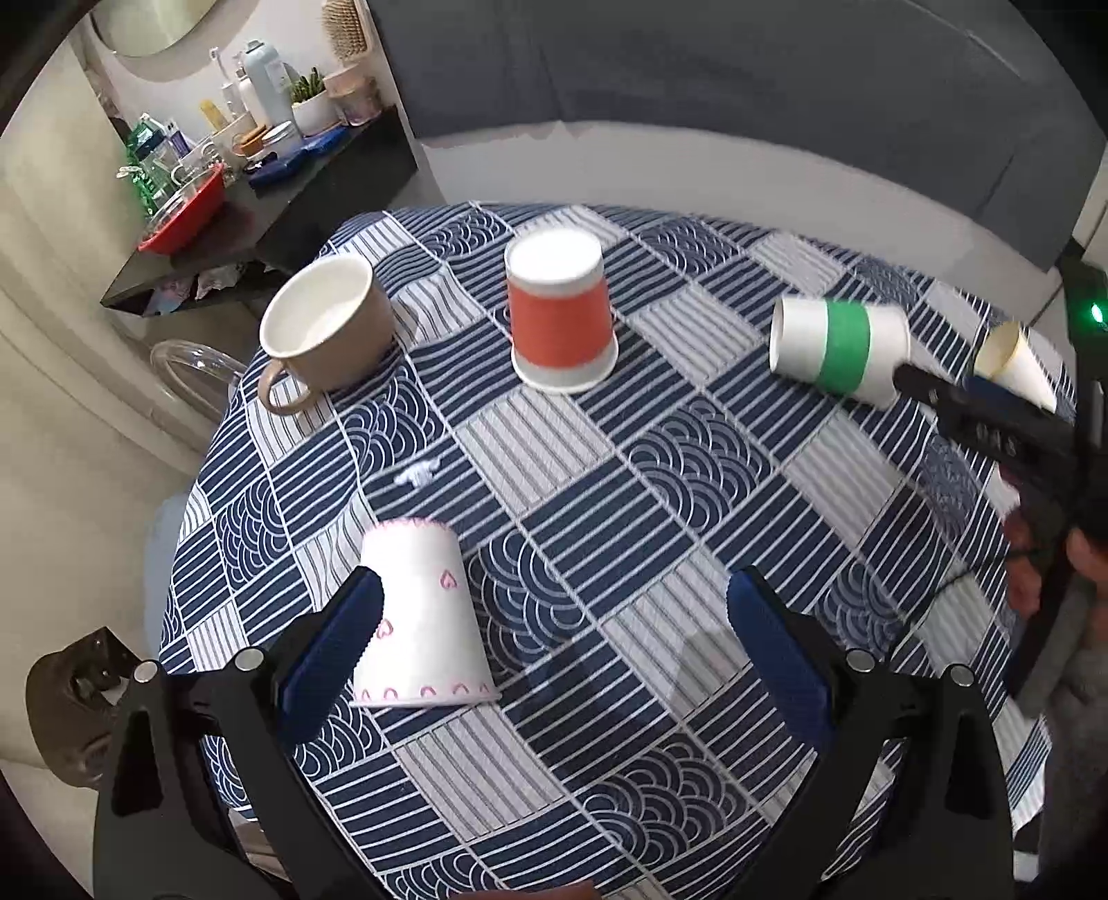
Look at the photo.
Query: In this frame rotated by 180 degrees, is the orange cup at (563, 342) to the left or right of the tan cup at (320, 345)?
A. left B. right
Result: A
Query: To put a marker next to the tan cup at (320, 345) on the side nearest the orange cup at (563, 342), should it go on the left or right of the tan cup at (320, 345) in the photo?
A. right B. left
Result: A
